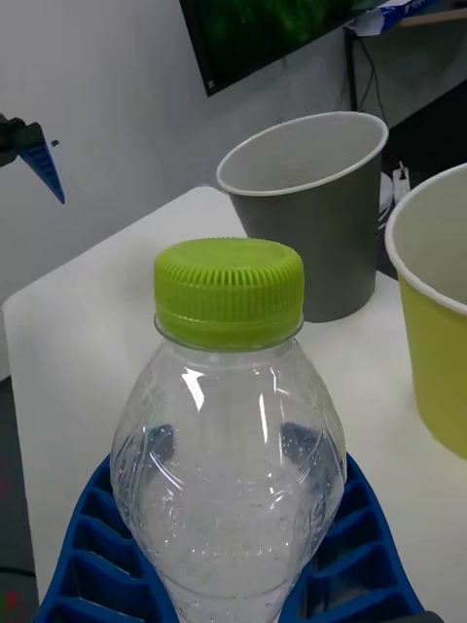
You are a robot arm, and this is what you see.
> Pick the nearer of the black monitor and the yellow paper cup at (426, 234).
Should be the yellow paper cup.
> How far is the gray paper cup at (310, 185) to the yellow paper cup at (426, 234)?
About 12.2 centimetres, straight-line.
